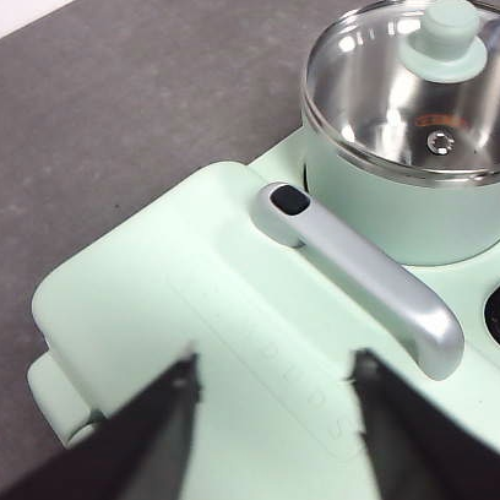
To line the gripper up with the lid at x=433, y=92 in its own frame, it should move 3.6 in right and 1.3 in up.
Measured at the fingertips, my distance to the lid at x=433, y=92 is 10.0 in.
